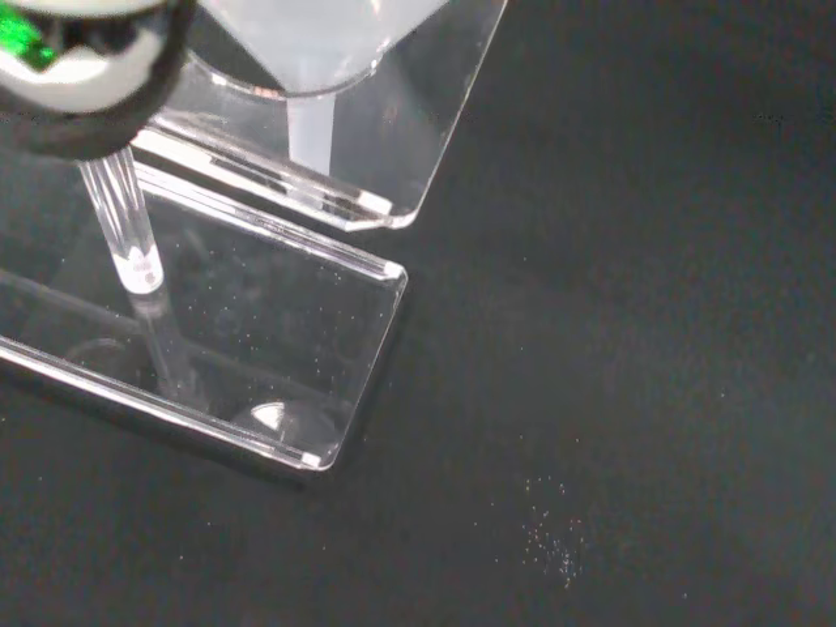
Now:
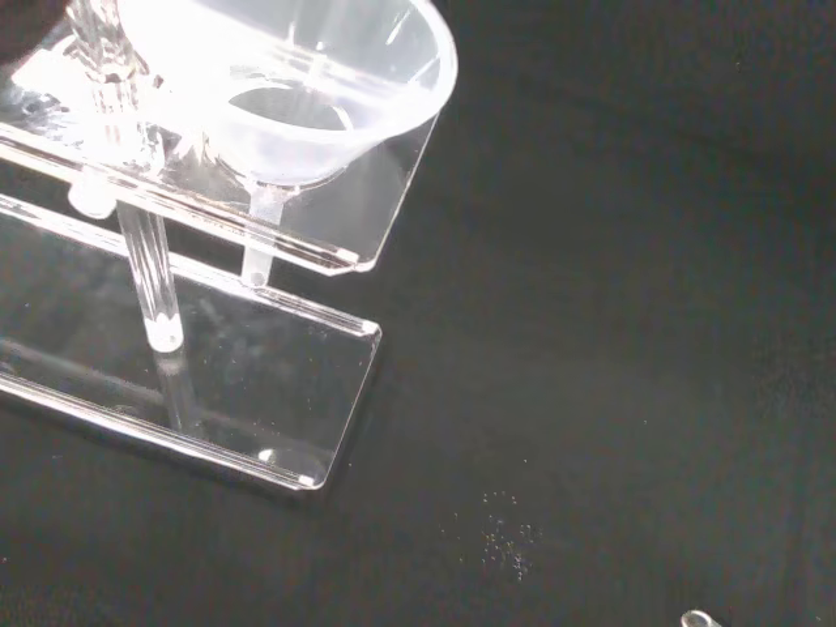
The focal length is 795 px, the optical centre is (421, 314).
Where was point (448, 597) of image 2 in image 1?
[480, 606]
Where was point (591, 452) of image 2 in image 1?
[656, 431]
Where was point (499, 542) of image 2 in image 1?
[543, 540]
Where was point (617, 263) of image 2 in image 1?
[695, 197]
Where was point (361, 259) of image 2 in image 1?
[395, 210]
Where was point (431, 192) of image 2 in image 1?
[472, 102]
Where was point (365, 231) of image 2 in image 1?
[403, 167]
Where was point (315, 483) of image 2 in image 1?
[322, 464]
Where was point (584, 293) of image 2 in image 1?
[654, 233]
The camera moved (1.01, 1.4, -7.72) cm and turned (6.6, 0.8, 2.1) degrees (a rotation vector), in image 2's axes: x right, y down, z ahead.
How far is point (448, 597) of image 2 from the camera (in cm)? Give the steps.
Same point in image 1: (480, 606)
Lens distortion: small
With the camera's turn undone = (480, 606) rotated by (-6.6, -0.8, -2.1) degrees = (484, 712)
Shift in y = 712 - 597 = 115 px
Pixels from centre = 712 - 314 = 398 px
Depth = (focal length * move down - pixels from centre * move ahead) / shift = (795 * 1.4 - 398 * (-7.72)) / 115 = (1113 - (-3072.56)) / 115 = 4185.56 / 115 = 36.4 cm
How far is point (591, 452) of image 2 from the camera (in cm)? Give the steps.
Same point in image 1: (656, 431)
Lens distortion: small
With the camera's turn undone = (656, 431) rotated by (-6.6, -0.8, -2.1) degrees = (655, 517)
Shift in y = 517 - 452 = 65 px
Pixels from centre = 517 - 314 = 203 px
Depth = (focal length * move down - pixels from centre * move ahead) / shift = (795 * 1.4 - 203 * (-7.72)) / 65 = (1113 - (-1567.16)) / 65 = 2680.16 / 65 = 41.2 cm
